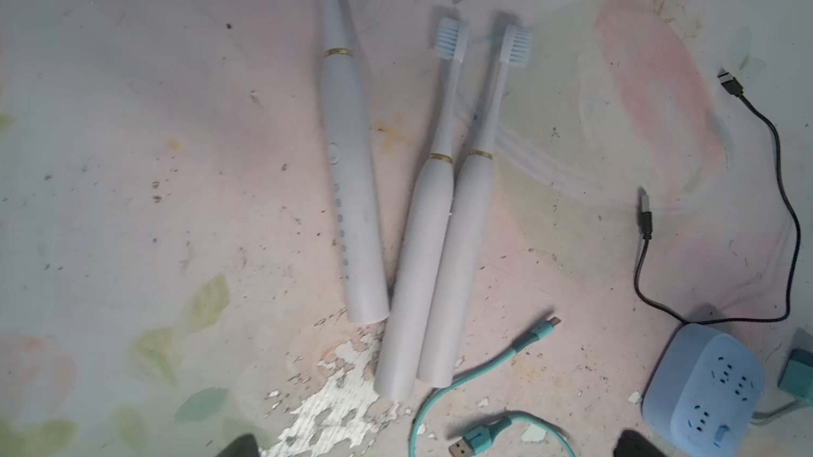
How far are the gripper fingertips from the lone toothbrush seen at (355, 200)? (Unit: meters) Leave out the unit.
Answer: 0.127
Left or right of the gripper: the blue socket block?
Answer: right
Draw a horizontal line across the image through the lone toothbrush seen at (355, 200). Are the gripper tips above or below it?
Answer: below
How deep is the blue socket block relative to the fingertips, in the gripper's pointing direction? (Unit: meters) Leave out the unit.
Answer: 0.145
